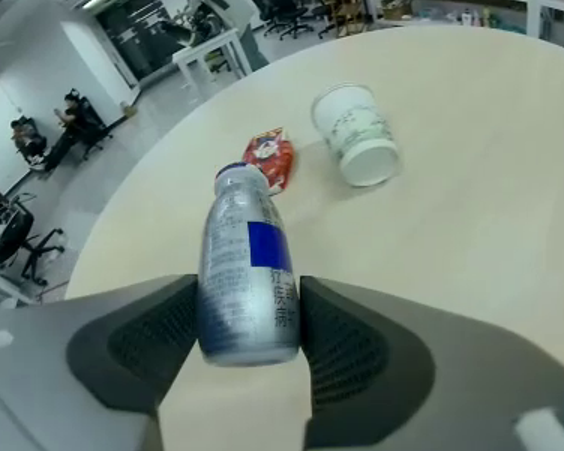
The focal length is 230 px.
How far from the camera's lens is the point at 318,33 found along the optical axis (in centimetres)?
284.4

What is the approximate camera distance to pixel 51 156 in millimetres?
2479

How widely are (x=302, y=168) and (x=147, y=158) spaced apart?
13.79 inches

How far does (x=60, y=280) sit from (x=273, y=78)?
2205 mm

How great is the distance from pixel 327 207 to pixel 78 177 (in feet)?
13.149

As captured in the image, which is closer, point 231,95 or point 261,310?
point 261,310

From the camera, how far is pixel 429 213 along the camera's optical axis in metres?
0.185

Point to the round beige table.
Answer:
[489,198]

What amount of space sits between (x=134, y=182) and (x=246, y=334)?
1.339ft

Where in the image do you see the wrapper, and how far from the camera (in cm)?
[267, 158], 25.7 cm

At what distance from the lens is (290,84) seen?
39.5 cm

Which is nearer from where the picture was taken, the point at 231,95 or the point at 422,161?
the point at 422,161

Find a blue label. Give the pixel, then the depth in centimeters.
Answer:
(267, 246), 9.6 centimeters

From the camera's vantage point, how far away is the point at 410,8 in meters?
1.794

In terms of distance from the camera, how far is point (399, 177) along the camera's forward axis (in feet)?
0.697

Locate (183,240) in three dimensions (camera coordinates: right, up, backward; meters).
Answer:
(-0.115, -0.021, -0.257)

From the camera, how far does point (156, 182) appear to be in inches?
13.65

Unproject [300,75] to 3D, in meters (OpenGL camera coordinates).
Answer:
(0.047, 0.307, -0.406)

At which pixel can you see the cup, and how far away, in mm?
[354, 134], 184 mm

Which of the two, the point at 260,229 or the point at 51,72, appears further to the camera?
the point at 51,72

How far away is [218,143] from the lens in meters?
0.353
